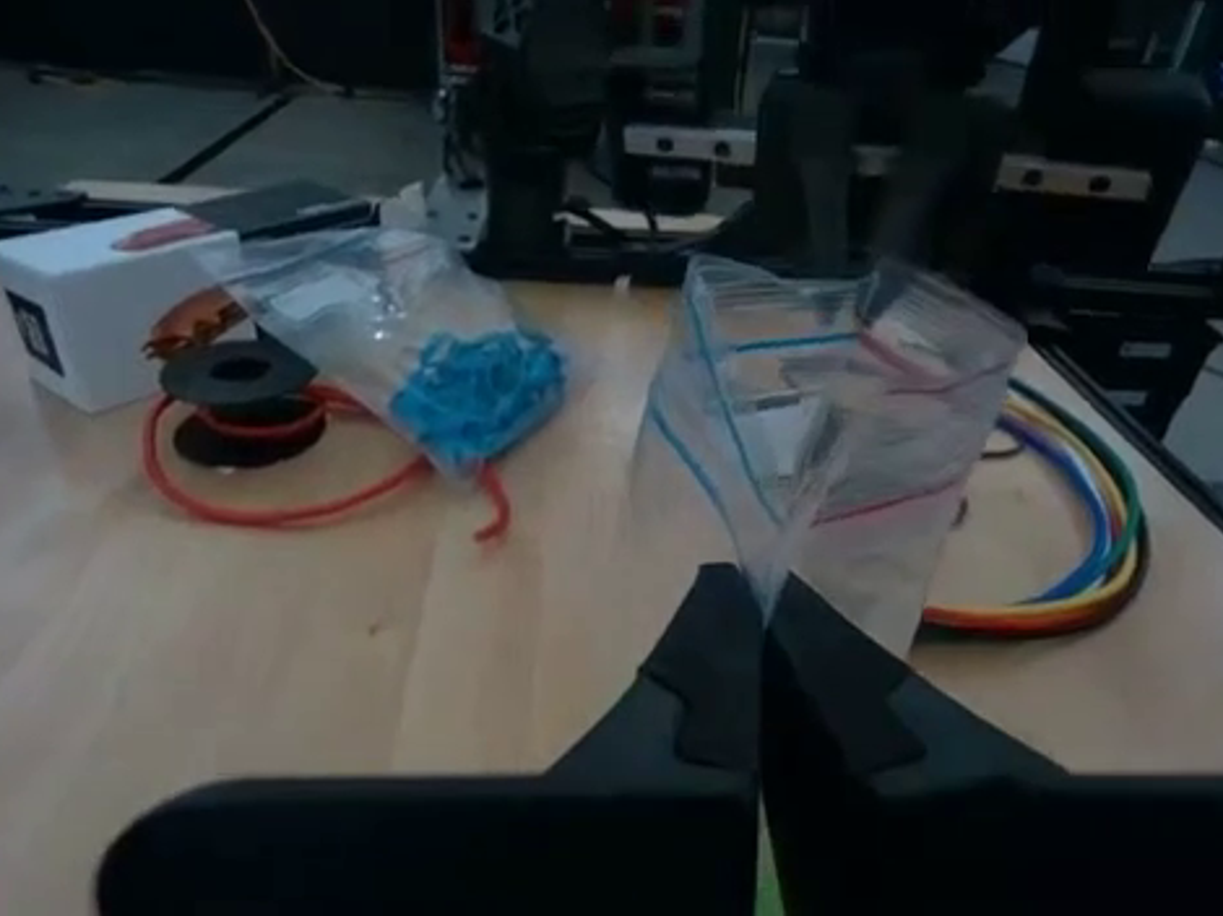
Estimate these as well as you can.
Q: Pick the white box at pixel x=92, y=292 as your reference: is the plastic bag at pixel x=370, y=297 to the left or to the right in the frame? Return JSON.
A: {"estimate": "right"}
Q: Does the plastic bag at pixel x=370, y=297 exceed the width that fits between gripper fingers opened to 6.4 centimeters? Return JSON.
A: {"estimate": true}
